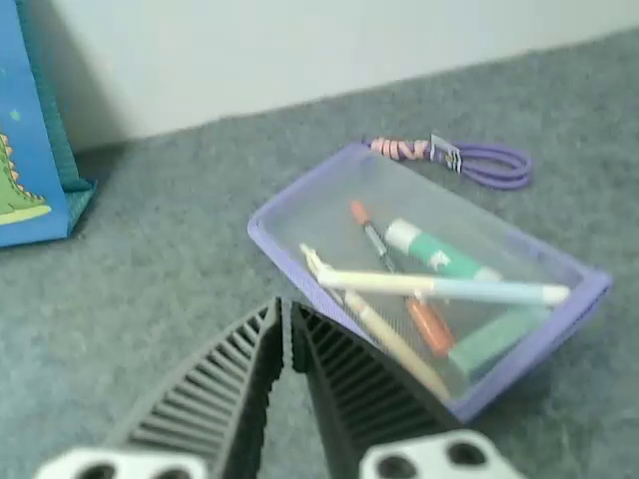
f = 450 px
sensor-to-surface at x=94, y=132 distance: 488 mm
the surface at x=354, y=217 distance from viewpoint: 349 mm
the surface at x=179, y=348 depth (from camera): 297 mm
camera range to the surface at x=501, y=130: 387 mm
less depth (the surface at x=313, y=184 vs the surface at x=396, y=88): the surface at x=313, y=184
